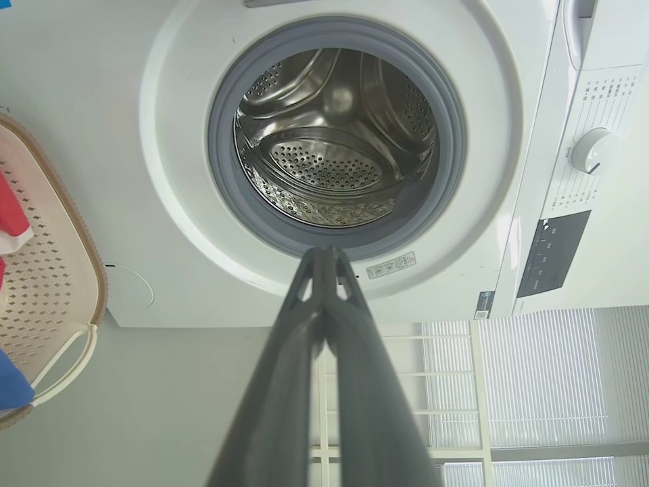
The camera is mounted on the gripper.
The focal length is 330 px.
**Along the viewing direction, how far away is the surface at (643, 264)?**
~53.0 cm

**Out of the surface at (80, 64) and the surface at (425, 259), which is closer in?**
the surface at (80, 64)

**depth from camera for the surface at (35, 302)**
~46.9 cm

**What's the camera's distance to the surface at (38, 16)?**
~36.1 cm

